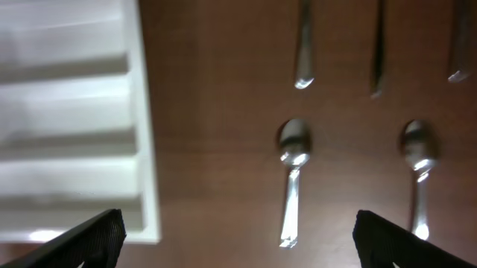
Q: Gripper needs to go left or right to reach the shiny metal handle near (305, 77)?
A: right
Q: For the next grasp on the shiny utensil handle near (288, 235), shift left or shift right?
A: right
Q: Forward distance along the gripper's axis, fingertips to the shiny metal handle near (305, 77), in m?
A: 0.254 m
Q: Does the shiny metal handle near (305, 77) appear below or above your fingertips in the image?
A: above
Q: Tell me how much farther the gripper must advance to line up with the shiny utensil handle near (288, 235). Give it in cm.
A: 18.5 cm
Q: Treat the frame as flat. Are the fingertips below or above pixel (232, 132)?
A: below
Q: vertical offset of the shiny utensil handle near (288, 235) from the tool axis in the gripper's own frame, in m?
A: down by 0.209 m
